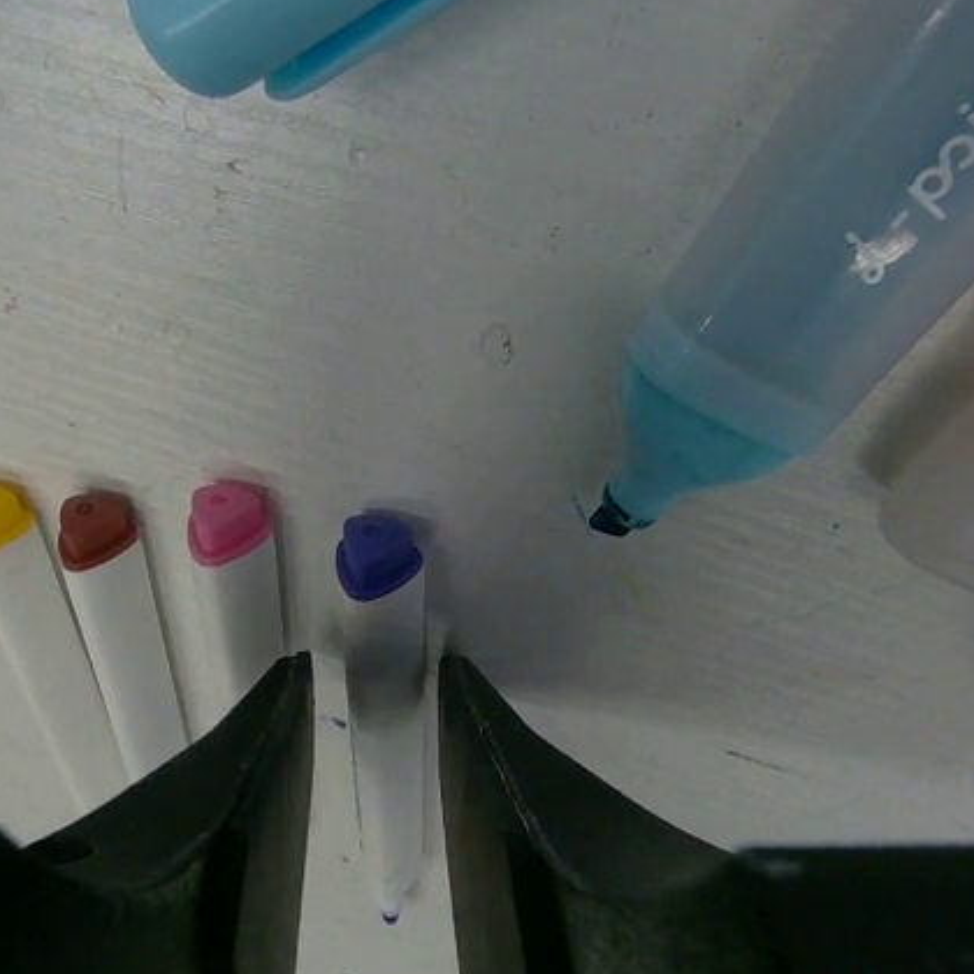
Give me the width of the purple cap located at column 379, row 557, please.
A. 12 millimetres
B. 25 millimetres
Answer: A
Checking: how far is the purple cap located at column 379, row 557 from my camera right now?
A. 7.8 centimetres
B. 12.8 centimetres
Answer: B
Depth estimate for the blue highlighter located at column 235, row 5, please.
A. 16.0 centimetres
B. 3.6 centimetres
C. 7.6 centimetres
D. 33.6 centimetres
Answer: C
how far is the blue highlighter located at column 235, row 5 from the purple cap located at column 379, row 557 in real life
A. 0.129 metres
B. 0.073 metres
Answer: B
